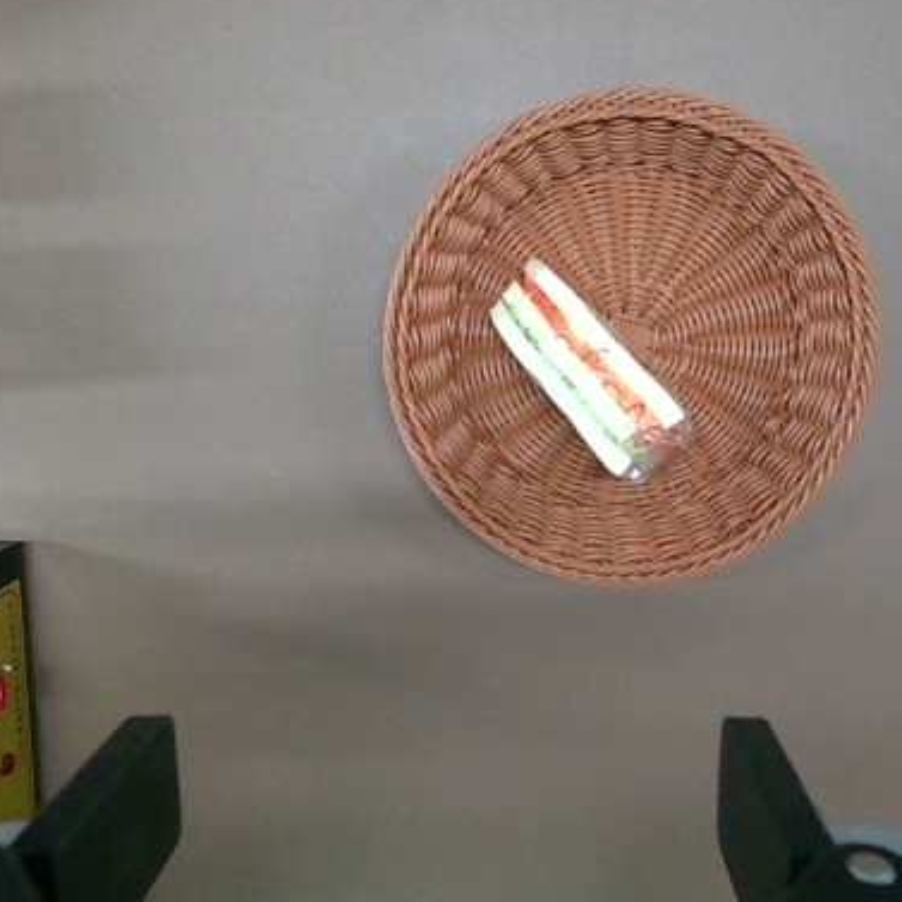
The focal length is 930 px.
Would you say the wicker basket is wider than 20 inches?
no
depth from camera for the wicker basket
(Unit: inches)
22.5 inches
